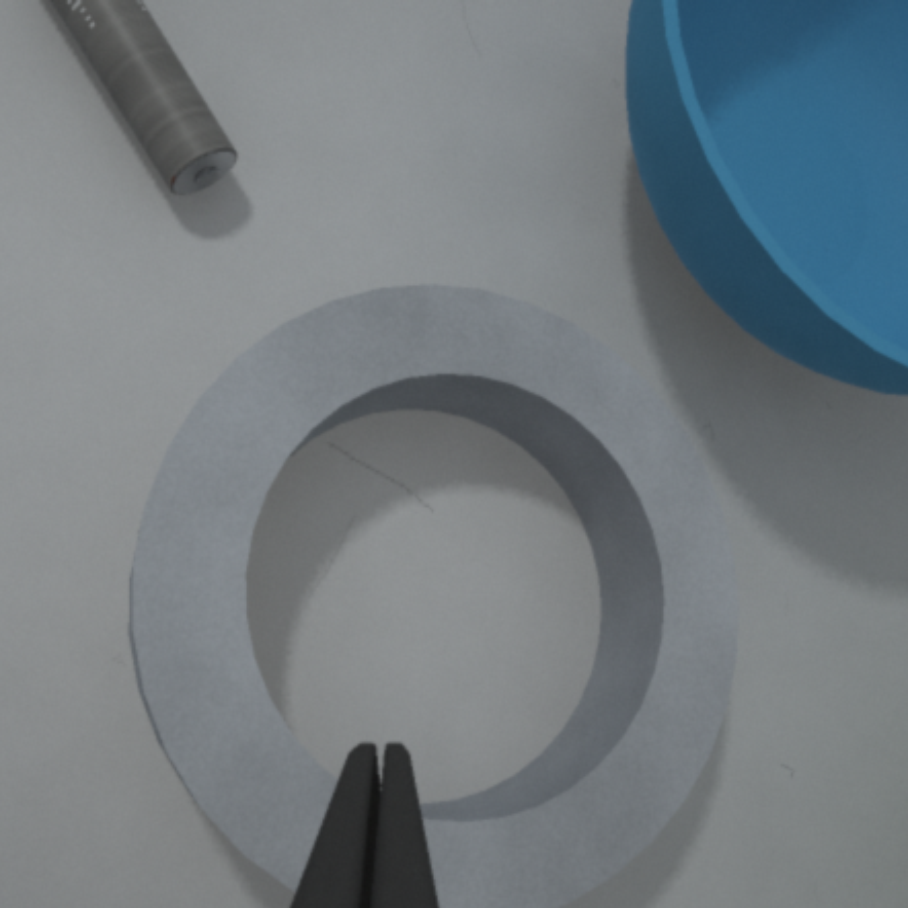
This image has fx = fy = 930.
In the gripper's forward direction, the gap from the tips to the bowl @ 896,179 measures 18 cm.
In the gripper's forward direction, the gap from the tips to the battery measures 11 cm.
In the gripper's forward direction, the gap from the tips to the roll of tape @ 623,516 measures 8 cm.
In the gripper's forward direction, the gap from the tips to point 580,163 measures 15 cm.
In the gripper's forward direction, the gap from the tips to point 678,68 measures 11 cm.
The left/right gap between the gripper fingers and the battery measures 5 cm to the left.
